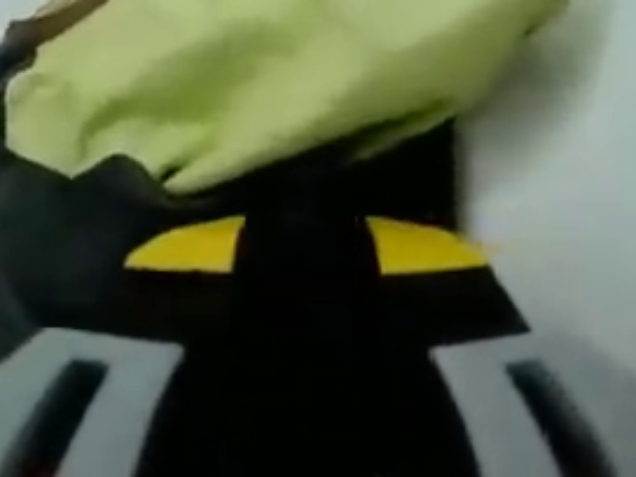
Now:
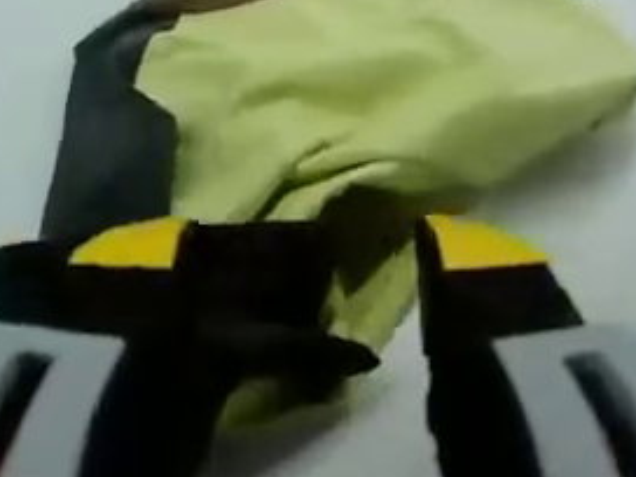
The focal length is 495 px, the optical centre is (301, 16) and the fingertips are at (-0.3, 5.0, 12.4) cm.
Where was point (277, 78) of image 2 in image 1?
[127, 88]
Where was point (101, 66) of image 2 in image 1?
out of view
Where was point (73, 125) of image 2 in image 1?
out of view
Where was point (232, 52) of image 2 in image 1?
[80, 73]
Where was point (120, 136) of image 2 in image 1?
[3, 206]
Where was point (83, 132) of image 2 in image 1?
out of view
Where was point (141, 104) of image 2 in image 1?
[7, 164]
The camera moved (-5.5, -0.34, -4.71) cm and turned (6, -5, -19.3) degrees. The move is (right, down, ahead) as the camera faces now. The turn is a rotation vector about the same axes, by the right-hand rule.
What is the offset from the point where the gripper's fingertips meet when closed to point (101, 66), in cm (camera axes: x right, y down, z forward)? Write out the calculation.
In image 1: out of view, so can't triangulate
Estimated depth ≈ 28.4 cm
Right of the camera ≈ -12.2 cm
Down from the camera ≈ 3.0 cm
Offset = (right, down, depth) - fingertips = (-12.2, 3.0, 28.4) - (-0.3, 5.0, 12.4) = (-11.9, -2.0, 16.0) cm
Between the fingers? no
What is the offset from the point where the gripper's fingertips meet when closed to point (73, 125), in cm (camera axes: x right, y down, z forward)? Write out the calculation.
In image 1: out of view, so can't triangulate
Estimated depth ≈ 24.0 cm
Right of the camera ≈ -12.2 cm
Down from the camera ≈ 5.8 cm
Offset = (right, down, depth) - fingertips = (-12.2, 5.8, 24.0) - (-0.3, 5.0, 12.4) = (-11.9, 0.8, 11.6) cm
Between the fingers? no
